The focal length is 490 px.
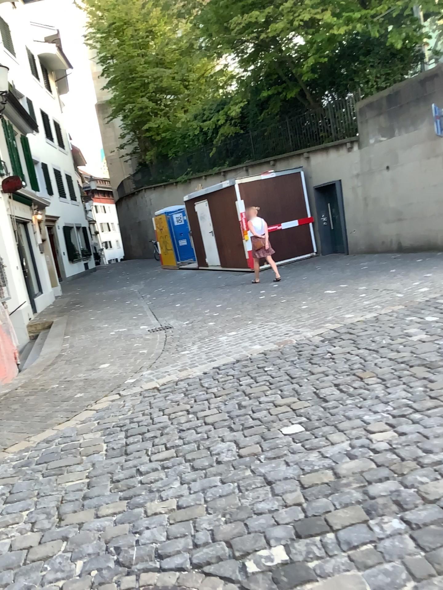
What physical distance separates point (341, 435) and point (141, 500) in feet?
3.89

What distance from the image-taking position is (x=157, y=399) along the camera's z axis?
4250mm

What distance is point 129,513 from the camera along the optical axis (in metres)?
2.44

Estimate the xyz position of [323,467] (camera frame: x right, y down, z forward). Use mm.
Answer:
(527, 922, 2512)

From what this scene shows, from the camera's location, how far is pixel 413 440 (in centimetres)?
261

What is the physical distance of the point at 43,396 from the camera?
480 centimetres

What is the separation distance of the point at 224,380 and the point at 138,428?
41.0 inches

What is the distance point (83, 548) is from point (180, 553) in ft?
1.60

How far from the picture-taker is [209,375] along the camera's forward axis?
462 centimetres

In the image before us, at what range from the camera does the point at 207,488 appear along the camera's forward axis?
2.56 m

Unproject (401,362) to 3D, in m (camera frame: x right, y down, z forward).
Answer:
(1.47, 0.60, 3.98)

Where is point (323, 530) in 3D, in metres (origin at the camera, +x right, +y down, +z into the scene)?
(0.42, 0.99, 2.00)

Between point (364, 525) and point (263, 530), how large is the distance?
16.5 inches

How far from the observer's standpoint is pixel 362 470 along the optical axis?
94.7 inches

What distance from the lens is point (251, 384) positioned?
414cm

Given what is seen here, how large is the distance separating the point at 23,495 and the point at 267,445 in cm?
146

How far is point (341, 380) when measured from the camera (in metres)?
3.82
